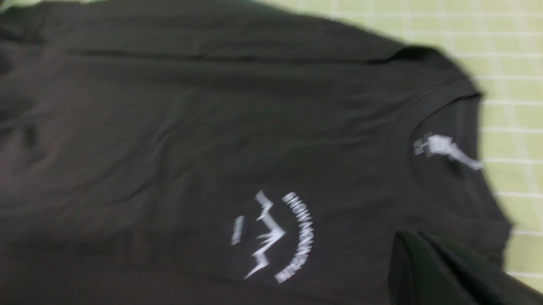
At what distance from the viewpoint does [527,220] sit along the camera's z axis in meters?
0.35

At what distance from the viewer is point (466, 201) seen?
1.187 feet

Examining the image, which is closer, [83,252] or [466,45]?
[83,252]

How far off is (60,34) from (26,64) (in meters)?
0.07

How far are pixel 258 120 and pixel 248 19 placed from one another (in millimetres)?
179

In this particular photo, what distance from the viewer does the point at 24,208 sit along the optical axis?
16.08 inches

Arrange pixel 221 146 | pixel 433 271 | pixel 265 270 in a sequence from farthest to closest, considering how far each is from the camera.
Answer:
1. pixel 221 146
2. pixel 265 270
3. pixel 433 271

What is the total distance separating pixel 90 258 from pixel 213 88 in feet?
0.76

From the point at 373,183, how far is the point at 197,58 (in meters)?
0.28

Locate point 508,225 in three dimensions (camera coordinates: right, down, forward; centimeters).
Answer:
(20.2, 5.9, 34.3)

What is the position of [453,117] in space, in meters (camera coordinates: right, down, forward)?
(0.187, -0.045, 0.416)

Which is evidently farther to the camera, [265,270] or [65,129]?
[65,129]

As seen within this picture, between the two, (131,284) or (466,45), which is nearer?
(131,284)

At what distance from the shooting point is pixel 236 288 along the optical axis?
0.34 m

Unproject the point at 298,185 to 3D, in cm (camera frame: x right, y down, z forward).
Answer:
(2.0, 2.7, 39.0)

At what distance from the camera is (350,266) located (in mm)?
342

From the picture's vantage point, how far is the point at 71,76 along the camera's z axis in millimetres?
505

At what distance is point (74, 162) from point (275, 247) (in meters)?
0.25

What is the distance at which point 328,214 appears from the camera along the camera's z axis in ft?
1.22

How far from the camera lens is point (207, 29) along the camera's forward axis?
0.53m

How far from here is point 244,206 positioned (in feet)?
1.26

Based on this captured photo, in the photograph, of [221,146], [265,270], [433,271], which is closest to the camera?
[433,271]

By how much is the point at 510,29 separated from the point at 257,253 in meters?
0.41
